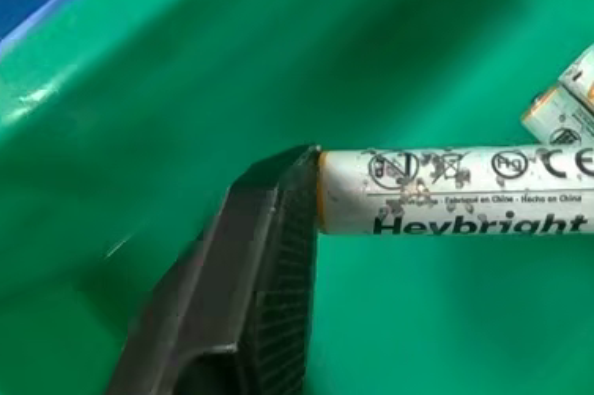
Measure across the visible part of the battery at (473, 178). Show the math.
Physical size ~ 1.4 cm
Edges: (473, 148), (475, 233)
Size in pixels = sqrt((475 - 473)**2 + (233 - 148)**2) = 85 px
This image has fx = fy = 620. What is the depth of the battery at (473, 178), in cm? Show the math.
Distance = focal length * physical size / size in pixels = 620 * 1.4 / 85 = 10.2 cm
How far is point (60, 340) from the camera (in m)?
0.12
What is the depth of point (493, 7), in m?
0.17
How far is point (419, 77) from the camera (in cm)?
16.8
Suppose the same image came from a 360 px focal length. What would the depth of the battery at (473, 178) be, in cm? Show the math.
Distance = focal length * physical size / size in pixels = 360 * 1.4 / 85 = 5.9 cm
